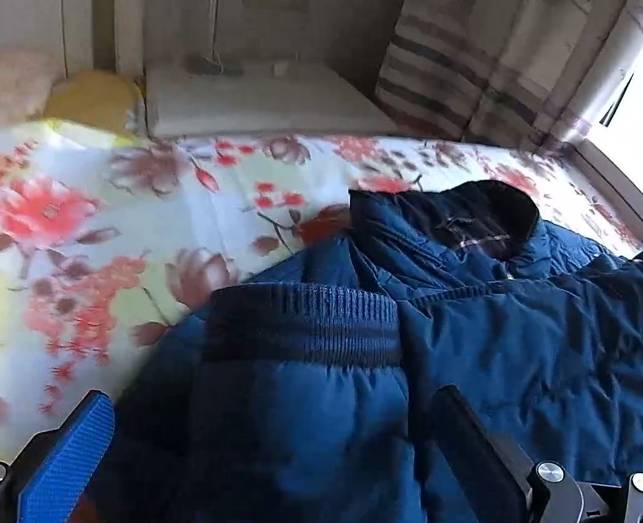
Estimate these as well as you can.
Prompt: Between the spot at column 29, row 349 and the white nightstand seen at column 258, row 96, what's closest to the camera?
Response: the spot at column 29, row 349

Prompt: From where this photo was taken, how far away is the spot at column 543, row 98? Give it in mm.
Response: 567 mm

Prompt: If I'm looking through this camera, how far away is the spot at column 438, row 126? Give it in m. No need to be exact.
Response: 0.88 m

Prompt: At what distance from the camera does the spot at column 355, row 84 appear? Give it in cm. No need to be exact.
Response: 110 cm

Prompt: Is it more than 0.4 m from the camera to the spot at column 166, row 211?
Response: nope

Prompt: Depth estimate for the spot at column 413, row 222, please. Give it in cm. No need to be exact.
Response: 27 cm

